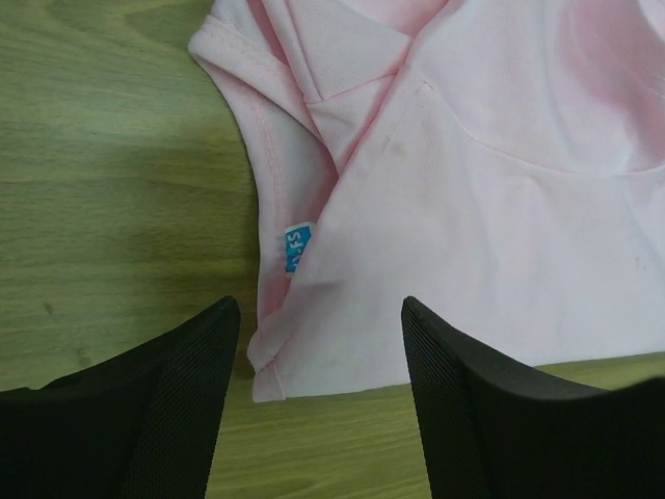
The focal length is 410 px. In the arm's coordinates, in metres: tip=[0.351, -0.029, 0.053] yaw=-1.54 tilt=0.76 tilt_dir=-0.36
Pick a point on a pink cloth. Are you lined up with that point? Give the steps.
Pink cloth: pixel (470, 148)
Where the gripper would land if lowered straight down: (301, 290)
Gap right in the image ≈ 0.082 m
Gap up in the image ≈ 0.059 m
Image right, in the arm's axes = (cos(yaw), sin(yaw)) = (cos(-1.54), sin(-1.54)) = (0.031, -1.000)
Image up, in the arm's axes = (-sin(yaw), cos(yaw)) = (1.000, 0.031)
Move = gap right × image right + gap up × image up = 0.082 × (0.031, -1.000) + 0.059 × (1.000, 0.031) = (0.062, -0.080) m
New position = tip + move = (0.351, -0.029) + (0.062, -0.080) = (0.413, -0.109) m
Distance to move = √(0.062² + (-0.080)²) = 0.101 m
Lined up (within 0.02 m)? 0.101 ≥ 0.02, so no
